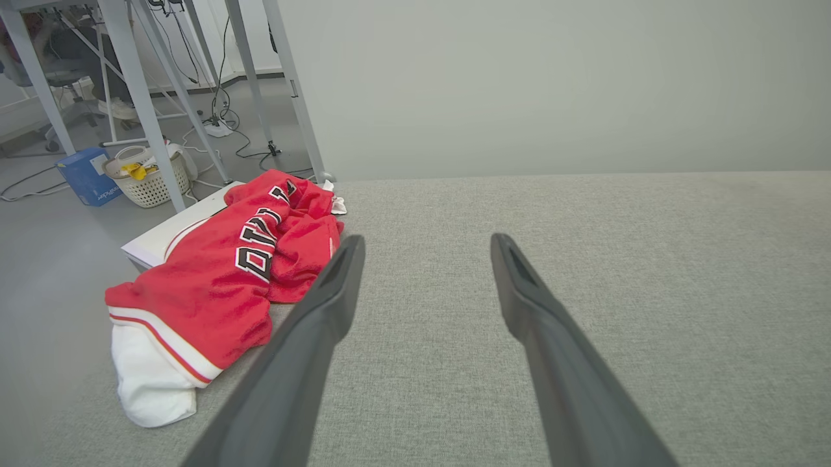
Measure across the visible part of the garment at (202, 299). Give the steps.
Physical span ≈ 23.7 cm
Opposite edges: (117, 385), (317, 185)
Span in the image = √((317 − 117)² + (385 − 185)²) = 283 px
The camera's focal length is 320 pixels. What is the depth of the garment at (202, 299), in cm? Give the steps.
Distance = focal length × physical span / span in the image = 320 × 23.7 / 283 = 26.8 cm
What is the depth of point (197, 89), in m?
2.14
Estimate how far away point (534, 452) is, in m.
0.18
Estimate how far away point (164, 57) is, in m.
0.98
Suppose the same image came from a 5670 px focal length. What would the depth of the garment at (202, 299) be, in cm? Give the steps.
Distance = focal length × physical span / span in the image = 5670 × 23.7 / 283 = 474.8 cm
